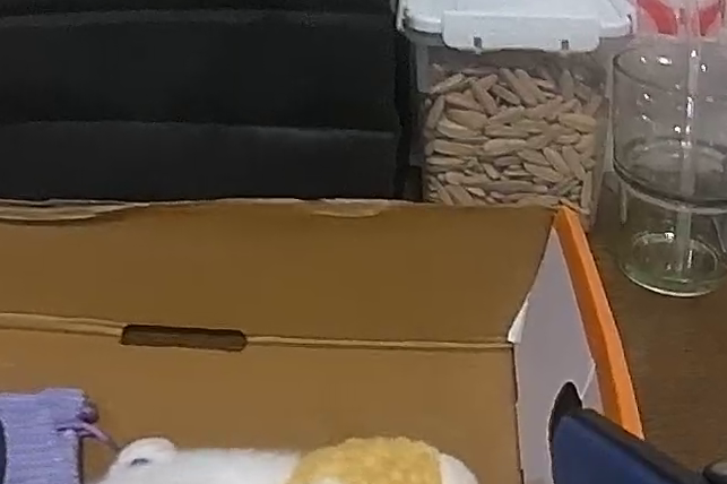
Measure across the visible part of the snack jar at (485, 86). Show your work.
Physical span ≈ 9.9 cm
Opposite edges: (417, 78), (606, 101)
Apparent span = √((606 - 417)² + (101 - 78)²) = 190 px
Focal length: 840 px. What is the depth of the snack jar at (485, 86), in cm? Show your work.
Distance from the camera = focal length · physical span / apparent span = 840 · 9.9 / 190 = 43.8 cm
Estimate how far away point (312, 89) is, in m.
0.433
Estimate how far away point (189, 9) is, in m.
0.433
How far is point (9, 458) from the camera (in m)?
0.304
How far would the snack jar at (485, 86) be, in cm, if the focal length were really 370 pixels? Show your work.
Distance from the camera = focal length · physical span / apparent span = 370 · 9.9 / 190 = 19.3 cm
